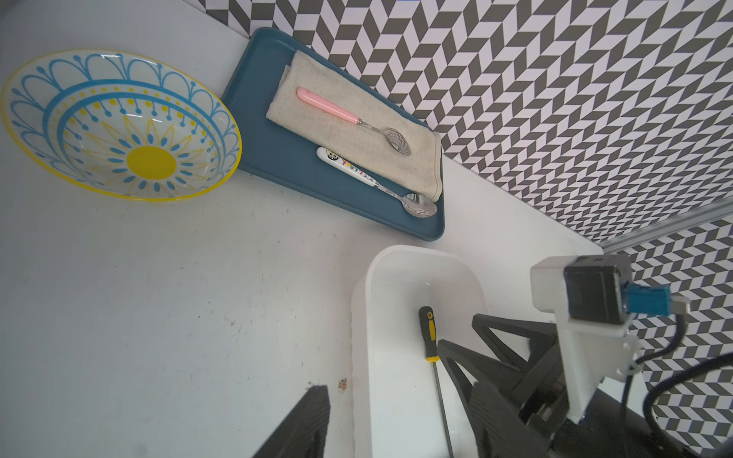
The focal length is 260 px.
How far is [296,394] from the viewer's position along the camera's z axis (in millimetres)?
239

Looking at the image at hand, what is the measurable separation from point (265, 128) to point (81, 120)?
0.151 metres

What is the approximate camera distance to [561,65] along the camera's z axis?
385mm

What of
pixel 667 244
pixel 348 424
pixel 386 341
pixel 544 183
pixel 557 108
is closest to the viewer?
pixel 348 424

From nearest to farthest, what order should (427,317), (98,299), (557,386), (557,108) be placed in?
(557,386) → (98,299) → (427,317) → (557,108)

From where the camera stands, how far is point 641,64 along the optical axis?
38.1 cm

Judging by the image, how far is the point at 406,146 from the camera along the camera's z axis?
0.423 m

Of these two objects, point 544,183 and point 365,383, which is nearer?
point 365,383

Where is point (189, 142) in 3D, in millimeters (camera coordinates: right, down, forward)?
(-186, -88, 248)

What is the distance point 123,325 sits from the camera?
0.196 meters

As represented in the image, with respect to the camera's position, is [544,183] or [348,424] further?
[544,183]

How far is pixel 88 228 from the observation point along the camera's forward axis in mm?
204

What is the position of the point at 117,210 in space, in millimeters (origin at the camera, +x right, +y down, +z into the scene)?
(-224, -23, 217)

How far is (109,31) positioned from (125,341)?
0.958ft

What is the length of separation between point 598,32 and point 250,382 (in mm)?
575

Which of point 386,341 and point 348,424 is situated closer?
point 348,424

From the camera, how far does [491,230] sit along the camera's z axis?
0.527 metres

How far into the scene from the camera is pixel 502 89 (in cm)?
41.8

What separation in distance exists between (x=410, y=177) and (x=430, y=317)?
0.660 feet

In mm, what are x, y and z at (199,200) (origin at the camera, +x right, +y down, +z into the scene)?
(-181, -36, 253)

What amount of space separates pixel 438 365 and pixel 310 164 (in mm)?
292

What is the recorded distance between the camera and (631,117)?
1.493 ft

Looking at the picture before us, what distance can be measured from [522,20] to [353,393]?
479 millimetres
